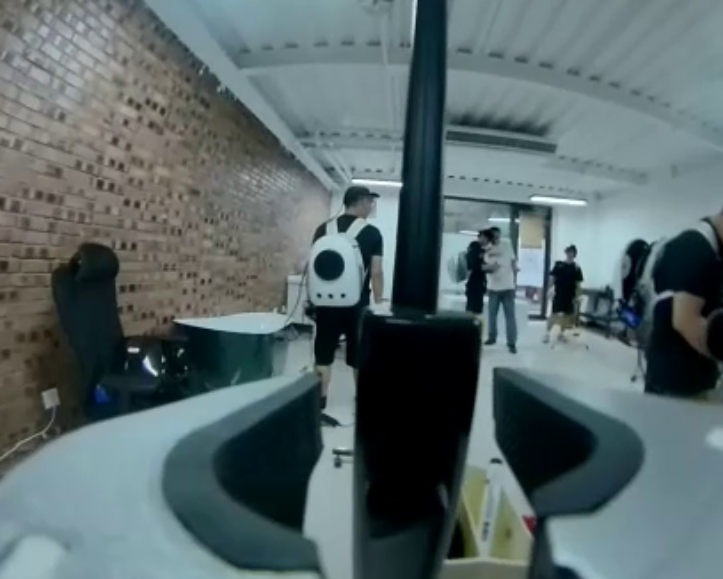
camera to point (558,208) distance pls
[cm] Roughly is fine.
approx. 356 cm
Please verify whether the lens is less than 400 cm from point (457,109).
yes
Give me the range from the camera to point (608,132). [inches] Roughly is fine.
approx. 71 in
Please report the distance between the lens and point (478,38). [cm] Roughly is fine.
approx. 120 cm
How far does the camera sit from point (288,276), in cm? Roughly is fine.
approx. 334 cm
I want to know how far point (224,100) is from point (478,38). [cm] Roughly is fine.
approx. 187 cm
